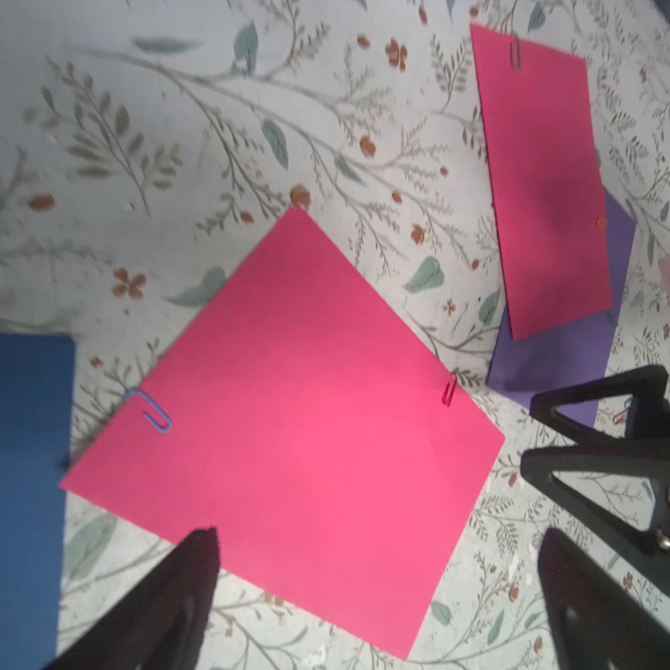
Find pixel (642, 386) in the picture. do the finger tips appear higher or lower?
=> lower
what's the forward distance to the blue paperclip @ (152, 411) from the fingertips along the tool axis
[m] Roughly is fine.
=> 0.07 metres
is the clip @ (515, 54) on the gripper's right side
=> yes
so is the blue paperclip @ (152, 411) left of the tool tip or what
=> yes
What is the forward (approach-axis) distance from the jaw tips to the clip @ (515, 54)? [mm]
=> 281 millimetres
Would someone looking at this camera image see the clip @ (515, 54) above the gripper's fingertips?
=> yes
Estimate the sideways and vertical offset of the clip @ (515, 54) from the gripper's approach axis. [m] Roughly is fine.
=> 0.11 metres to the right, 0.14 metres up
